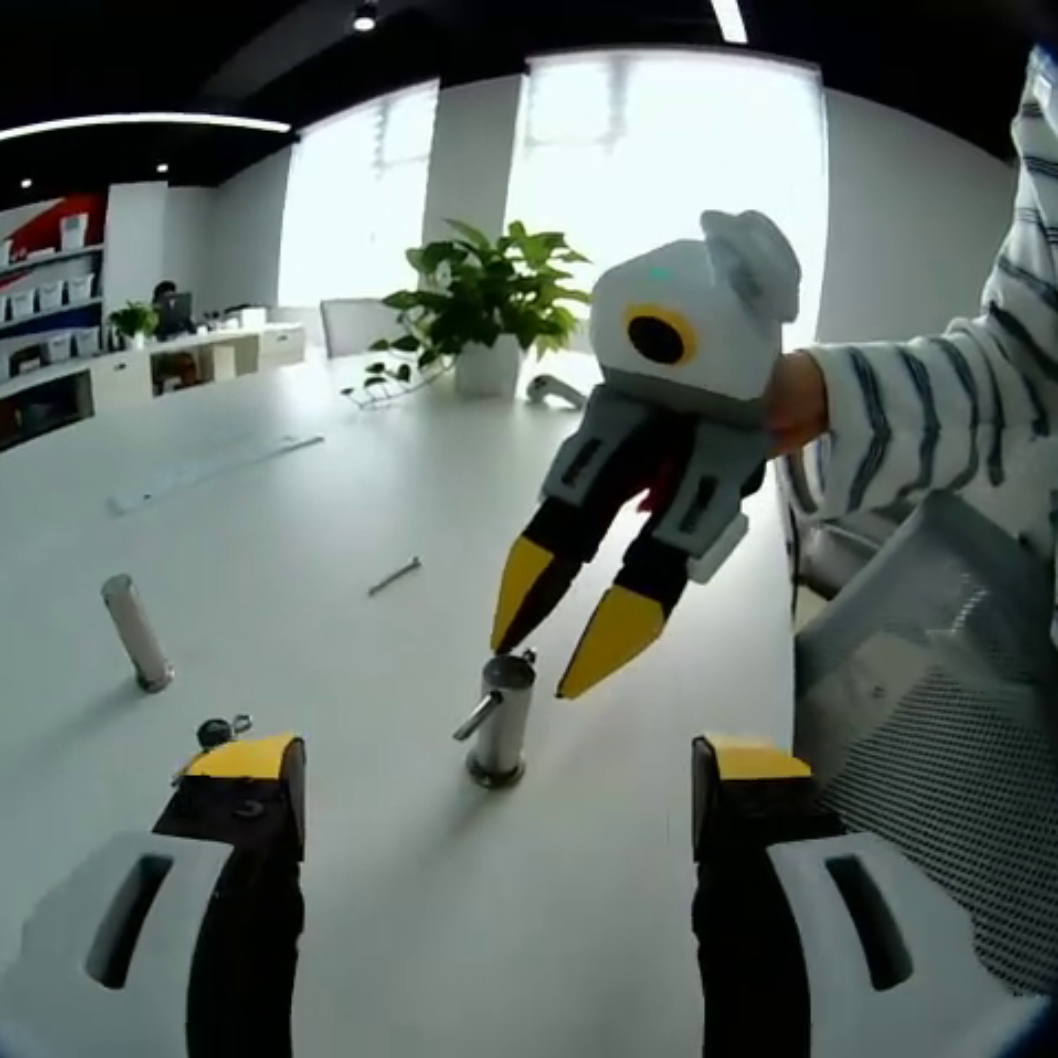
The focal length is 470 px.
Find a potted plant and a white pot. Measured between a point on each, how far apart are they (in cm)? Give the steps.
Potted plant: pixel (489, 301), depth ≈ 79.3 cm
White pot: pixel (489, 372), depth ≈ 86.4 cm
Offset across the image ≈ 12.0 cm
Depth offset = 86.4 − 79.3 = 7.1 cm
Total distance = √(offset across the image² + depth offset²) = √(12.0² + 7.1²) = 13.9 cm
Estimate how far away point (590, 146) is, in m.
1.889
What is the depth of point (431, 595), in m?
0.310
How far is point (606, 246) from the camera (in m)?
2.126
